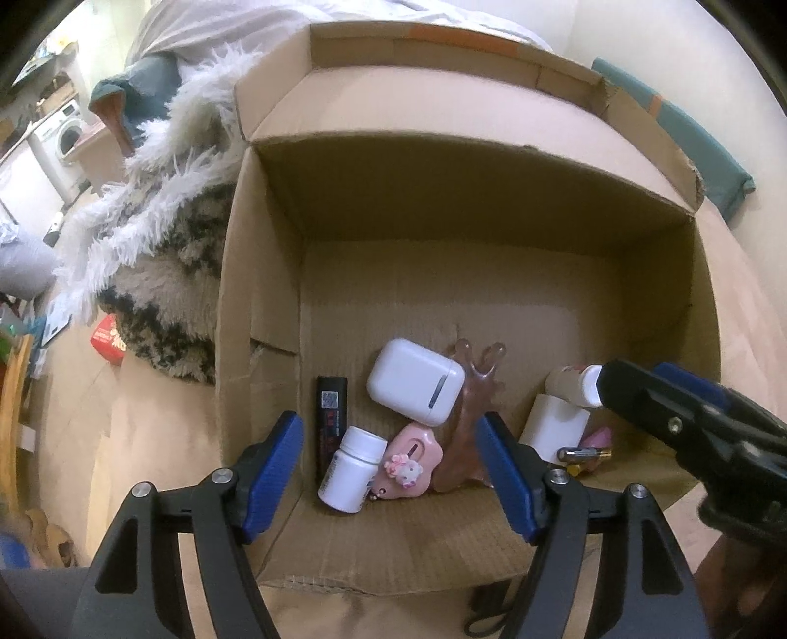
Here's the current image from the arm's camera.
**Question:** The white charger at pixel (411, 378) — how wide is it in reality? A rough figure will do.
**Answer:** 53 millimetres

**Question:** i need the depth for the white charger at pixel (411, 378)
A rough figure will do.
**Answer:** 175 millimetres

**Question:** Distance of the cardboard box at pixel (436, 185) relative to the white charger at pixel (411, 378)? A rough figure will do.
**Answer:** 108 millimetres

